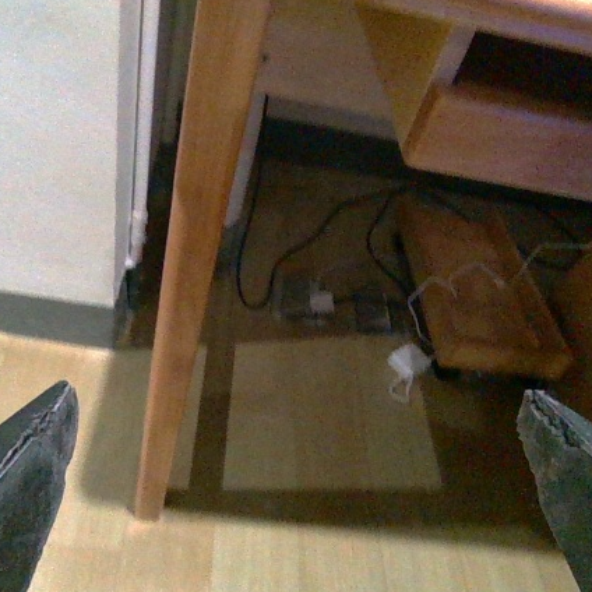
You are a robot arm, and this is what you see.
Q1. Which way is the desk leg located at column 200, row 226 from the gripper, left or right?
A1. Confirmed: left.

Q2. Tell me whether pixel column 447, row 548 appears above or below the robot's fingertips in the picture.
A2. Pixel column 447, row 548 appears below the robot's fingertips in the picture.

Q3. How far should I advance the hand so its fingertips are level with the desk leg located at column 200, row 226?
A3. Around 29.5 centimeters to go.

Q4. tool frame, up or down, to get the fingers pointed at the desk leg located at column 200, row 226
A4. Move down.

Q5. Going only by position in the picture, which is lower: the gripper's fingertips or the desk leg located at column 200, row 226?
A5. The gripper's fingertips are lower in the picture.

